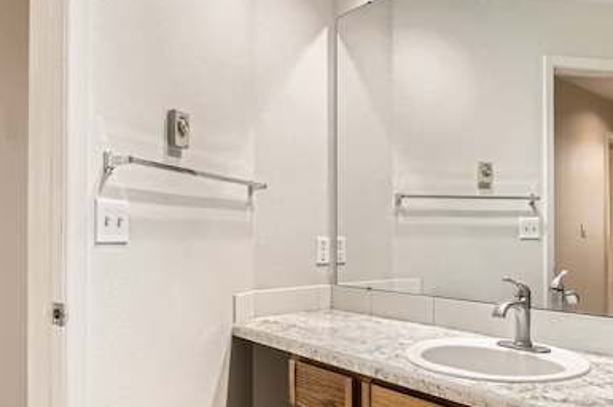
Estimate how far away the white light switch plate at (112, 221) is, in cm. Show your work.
Edges: (112, 198), (112, 244)
True size ~ 12.2 cm
Apparent size = 244 - 198 = 46 px
Focal length ~ 520 px
Depth = focal length * true size / apparent size = 520 * 12.2 / 46 = 137.9 cm
